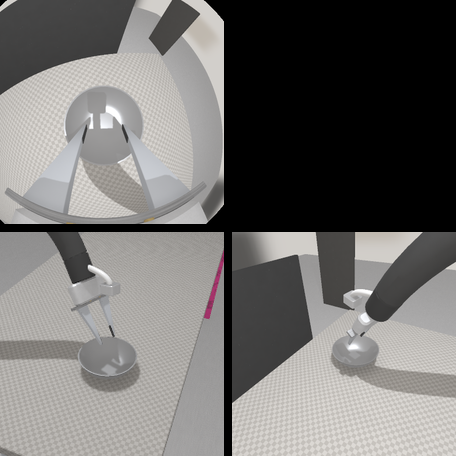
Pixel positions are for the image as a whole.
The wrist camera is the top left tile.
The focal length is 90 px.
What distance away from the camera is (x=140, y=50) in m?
1.326

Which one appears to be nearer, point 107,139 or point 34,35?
point 107,139

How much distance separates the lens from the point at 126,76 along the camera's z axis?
24.5cm

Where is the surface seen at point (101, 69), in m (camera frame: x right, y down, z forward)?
(-0.028, -0.116, 0.234)

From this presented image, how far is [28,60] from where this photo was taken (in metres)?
0.349

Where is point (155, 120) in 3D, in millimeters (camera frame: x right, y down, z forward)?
(120, 24, 237)

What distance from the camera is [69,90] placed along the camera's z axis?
206mm

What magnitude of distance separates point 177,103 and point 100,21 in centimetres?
53.7

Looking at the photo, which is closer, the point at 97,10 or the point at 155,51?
the point at 97,10

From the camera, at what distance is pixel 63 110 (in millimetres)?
195

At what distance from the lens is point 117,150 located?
0.182 meters

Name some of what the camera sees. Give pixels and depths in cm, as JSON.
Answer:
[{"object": "bowl", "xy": [103, 123], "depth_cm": 20.4}]

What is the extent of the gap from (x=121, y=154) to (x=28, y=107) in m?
0.255

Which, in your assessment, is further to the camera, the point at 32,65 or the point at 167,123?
the point at 32,65

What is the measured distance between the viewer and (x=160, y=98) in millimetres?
255

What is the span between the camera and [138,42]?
1.383m

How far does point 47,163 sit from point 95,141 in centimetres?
13.5

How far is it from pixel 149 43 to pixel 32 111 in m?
2.143
